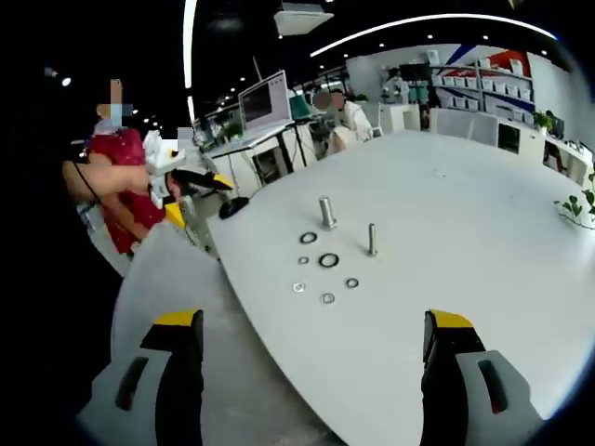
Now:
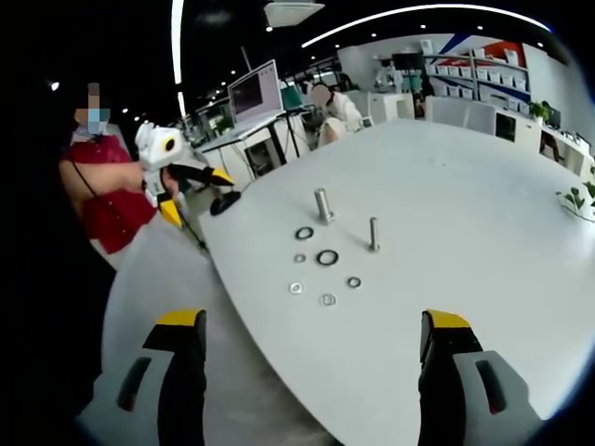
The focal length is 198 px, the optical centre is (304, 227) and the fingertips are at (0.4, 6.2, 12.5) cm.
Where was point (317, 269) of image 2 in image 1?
[319, 270]
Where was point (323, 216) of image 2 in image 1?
[327, 223]
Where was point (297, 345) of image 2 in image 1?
[300, 343]
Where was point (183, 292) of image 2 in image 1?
[191, 291]
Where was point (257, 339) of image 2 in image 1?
[262, 337]
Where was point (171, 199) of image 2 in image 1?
[175, 202]
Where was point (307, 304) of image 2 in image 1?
[308, 302]
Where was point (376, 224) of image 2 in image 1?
[374, 230]
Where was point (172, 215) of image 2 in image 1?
[177, 217]
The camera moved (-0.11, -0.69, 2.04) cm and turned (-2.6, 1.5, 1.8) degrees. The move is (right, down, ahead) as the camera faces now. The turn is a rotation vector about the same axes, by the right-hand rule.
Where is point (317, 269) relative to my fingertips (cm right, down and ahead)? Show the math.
Same point in image 1: (319, 270)
Lens distortion: small
Corrected for the turn = (319, 270) rotated by (2.6, -1.5, -1.8) degrees = (315, 260)
Disparity in y = 260 - 269 = -9 px, too small to triangulate
Depth by eye ≈ 28.8 cm
Right of the camera = (x - centre x) · depth / focal length = (317 - 304) · 28.8 / 198 = 1.9 cm
Down from the camera = (y - centre y) · depth / focal length = (269 - 227) · 28.8 / 198 = 6.1 cm
From the fingertips = (right, down, depth) - fingertips = (1.9, 6.1, 28.8) - (0.4, 6.2, 12.5) = (1.5, -0.1, 16.3) cm
Between the fingers? no
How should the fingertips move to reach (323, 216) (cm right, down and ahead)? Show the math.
Same point in image 1: (327, 223)
Lens distortion: small
Corrected for the turn = (327, 223) rotated by (2.6, -1.5, -1.8) degrees = (322, 213)
Disparity in y = 213 - 216 = -3 px, too small to triangulate
Depth by eye ≈ 35.5 cm
Right of the camera ≈ 3.6 cm
Down from the camera ≈ -1.9 cm
From the fingertips = (right, down, depth) - fingertips = (3.6, -1.9, 35.5) - (0.4, 6.2, 12.5) = (3.2, -8.1, 23.0) cm
Between the fingers? no
